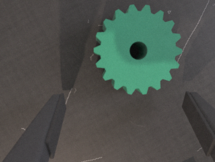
1. The gripper needs to line up with the gear; what side-to-side move does that take?
right by 1.2 centimetres
2. What's the depth of the gear in this frame?
A: 10.4 centimetres B: 21.9 centimetres
A: 10.4 centimetres
